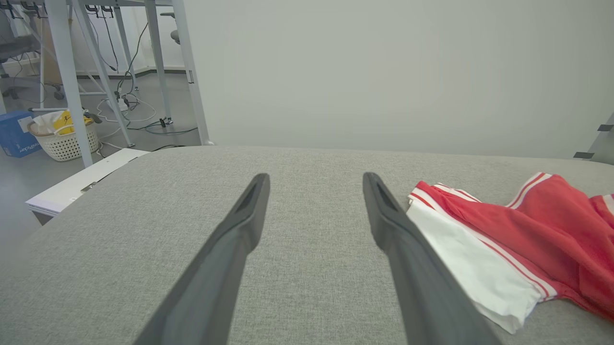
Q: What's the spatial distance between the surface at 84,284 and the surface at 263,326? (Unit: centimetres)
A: 17.7 cm
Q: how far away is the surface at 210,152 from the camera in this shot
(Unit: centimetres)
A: 44.2 cm
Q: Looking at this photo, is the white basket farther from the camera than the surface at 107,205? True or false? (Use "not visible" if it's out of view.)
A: True
